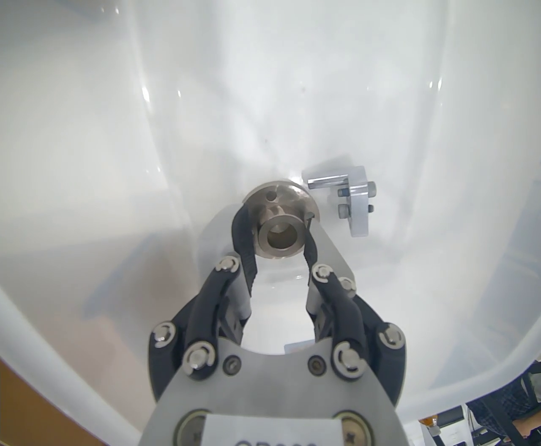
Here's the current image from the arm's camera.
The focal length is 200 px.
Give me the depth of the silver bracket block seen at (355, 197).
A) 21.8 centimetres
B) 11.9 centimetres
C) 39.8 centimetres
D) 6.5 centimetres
B)

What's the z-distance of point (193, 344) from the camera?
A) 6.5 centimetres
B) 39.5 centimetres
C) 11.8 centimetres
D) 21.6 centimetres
A)

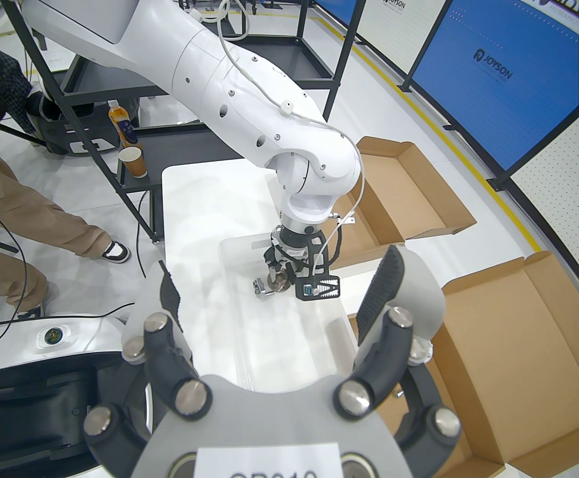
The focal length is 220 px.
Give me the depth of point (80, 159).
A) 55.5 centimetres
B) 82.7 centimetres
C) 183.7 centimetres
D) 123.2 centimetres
D)

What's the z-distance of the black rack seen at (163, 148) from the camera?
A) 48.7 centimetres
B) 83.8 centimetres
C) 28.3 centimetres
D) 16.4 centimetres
B)

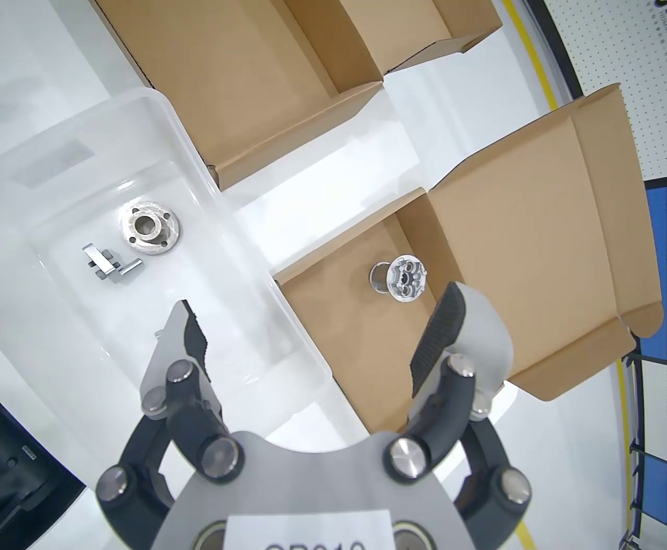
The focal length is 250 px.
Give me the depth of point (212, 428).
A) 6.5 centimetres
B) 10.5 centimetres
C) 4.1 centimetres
A)

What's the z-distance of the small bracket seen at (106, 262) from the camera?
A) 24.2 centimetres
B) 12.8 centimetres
A)

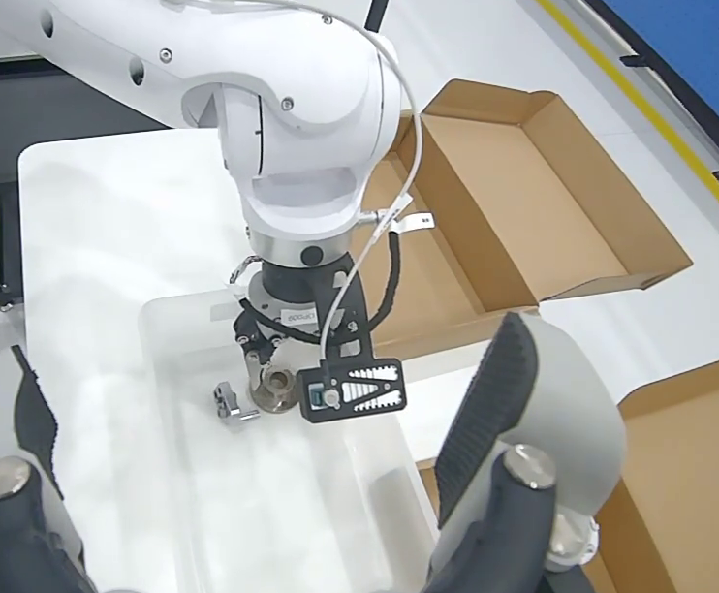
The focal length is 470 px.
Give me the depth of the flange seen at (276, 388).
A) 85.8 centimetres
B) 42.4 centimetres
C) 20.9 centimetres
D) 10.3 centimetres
B)

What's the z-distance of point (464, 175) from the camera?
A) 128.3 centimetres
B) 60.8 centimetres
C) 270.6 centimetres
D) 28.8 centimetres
B)

